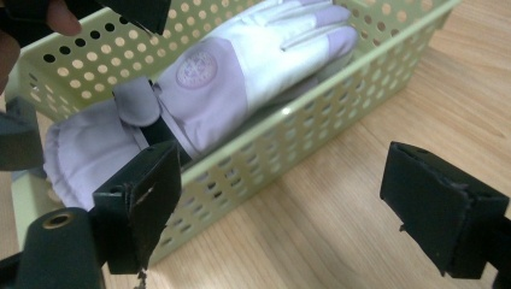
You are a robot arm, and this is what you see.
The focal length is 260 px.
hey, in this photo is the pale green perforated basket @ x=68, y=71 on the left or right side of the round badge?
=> Left.
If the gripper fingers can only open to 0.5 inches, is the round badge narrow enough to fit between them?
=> Nope.
